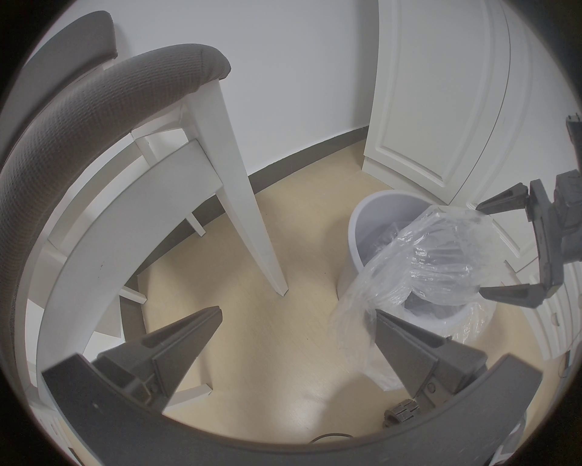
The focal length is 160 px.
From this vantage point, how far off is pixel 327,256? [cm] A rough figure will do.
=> 45 cm.
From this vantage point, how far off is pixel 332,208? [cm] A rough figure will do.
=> 56 cm.
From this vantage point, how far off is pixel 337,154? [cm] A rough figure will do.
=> 79 cm.
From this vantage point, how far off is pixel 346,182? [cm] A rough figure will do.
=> 64 cm.
